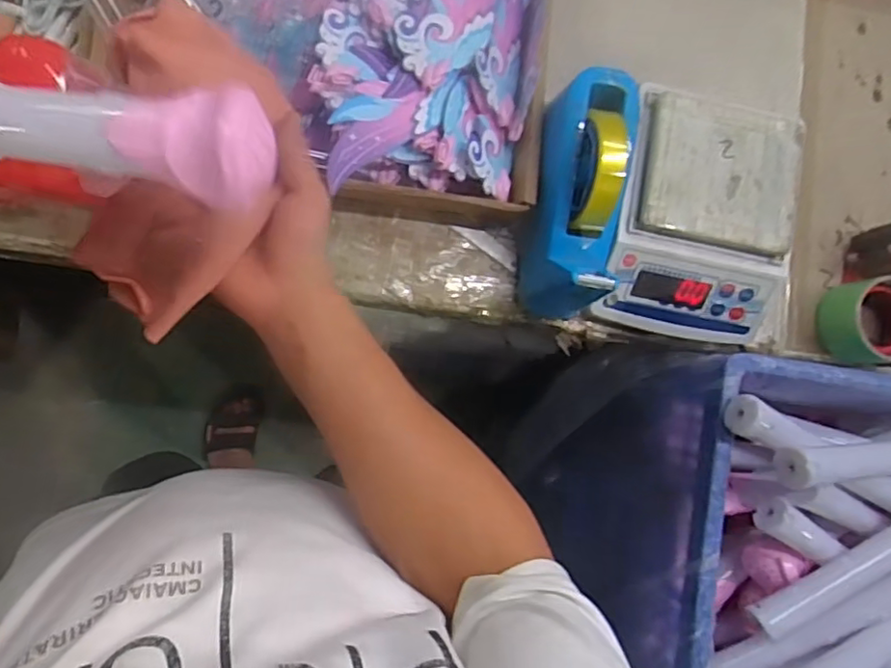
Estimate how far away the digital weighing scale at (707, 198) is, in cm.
58.6
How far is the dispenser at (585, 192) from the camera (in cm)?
53.1
